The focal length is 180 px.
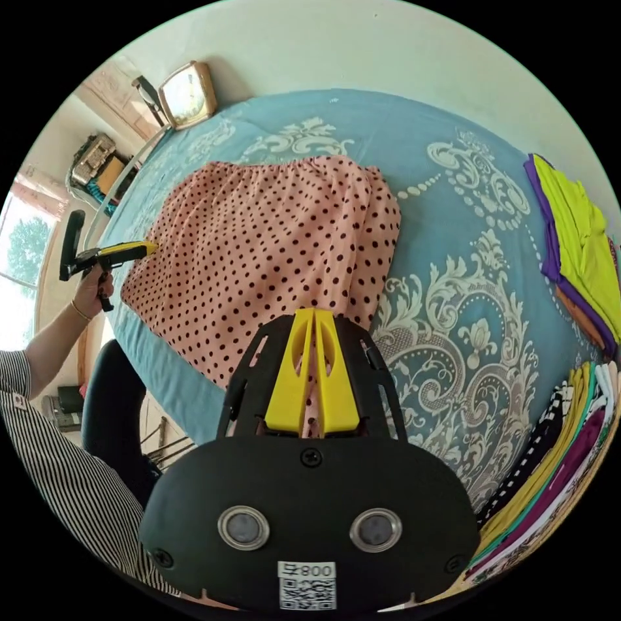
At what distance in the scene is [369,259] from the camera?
0.790 ft

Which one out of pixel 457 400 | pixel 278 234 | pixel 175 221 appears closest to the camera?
pixel 457 400

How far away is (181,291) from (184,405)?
0.224 meters

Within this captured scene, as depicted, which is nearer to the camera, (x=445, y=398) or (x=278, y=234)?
(x=445, y=398)

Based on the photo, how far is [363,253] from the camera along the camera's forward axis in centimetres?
24.0

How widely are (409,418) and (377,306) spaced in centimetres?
16.4

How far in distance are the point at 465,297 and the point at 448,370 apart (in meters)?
0.110

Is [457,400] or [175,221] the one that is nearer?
[457,400]

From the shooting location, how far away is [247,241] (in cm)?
29.8

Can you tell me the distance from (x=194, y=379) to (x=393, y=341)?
1.106 ft

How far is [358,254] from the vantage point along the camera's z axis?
240 mm

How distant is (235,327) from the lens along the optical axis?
10.61 inches

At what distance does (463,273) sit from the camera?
217 mm

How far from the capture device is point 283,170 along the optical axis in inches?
12.38

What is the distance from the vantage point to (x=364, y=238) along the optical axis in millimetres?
240

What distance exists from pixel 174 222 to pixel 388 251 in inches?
19.14

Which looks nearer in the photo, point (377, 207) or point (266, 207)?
point (377, 207)

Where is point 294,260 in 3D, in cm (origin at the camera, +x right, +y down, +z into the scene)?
(-2.4, -7.4, 26.8)

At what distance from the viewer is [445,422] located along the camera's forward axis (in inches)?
7.35

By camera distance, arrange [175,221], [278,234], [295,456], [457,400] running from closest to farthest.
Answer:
[295,456] < [457,400] < [278,234] < [175,221]

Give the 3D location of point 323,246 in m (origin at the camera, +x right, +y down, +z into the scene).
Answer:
(0.019, -0.094, 0.260)

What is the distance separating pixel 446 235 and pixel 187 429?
58.9 centimetres

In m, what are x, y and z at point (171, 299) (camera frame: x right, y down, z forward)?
(-0.276, -0.024, 0.302)
